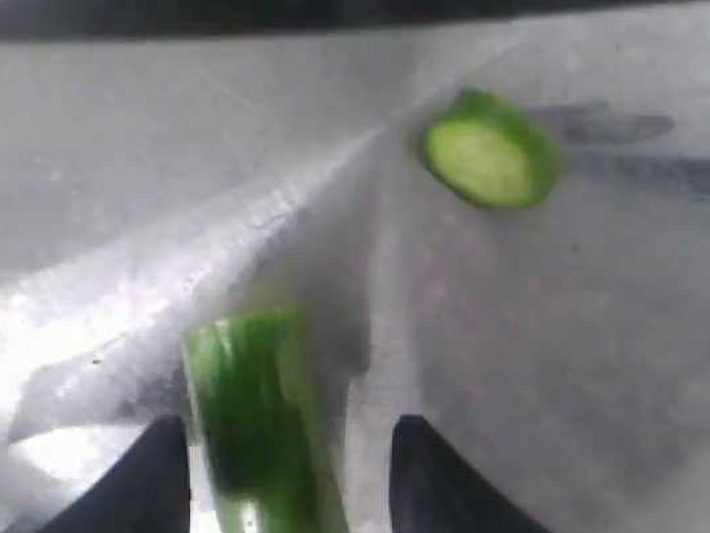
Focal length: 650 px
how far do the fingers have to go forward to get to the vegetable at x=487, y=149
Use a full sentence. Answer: Along the tool axis, the vegetable at x=487, y=149 sits beyond the tool tip by 25 millimeters.
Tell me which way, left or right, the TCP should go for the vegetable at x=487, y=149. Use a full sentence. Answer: To reach the vegetable at x=487, y=149, the hand has to go right.
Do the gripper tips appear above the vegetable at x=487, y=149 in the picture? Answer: No.
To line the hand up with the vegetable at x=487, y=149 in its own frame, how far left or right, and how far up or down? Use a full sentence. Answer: In gripper coordinates, pointing the fingers straight at the vegetable at x=487, y=149 calls for a shift of 37 millimeters to the right and 53 millimeters up.
